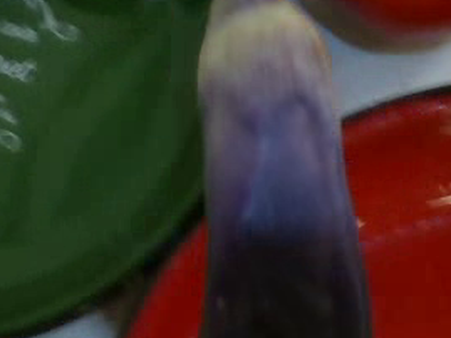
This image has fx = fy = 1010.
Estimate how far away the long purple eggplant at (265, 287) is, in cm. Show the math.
Real size: about 2.5 cm
Edges: (207, 288), (366, 286)
Size in the image = sqrt((366 - 207)^2 + (288 - 286)^2) = 159 px
Depth = focal length * real size / size in the image = 1010 * 2.5 / 159 = 15.9 cm
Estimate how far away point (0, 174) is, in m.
0.373
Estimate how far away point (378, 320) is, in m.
0.330
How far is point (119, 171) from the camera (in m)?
0.361
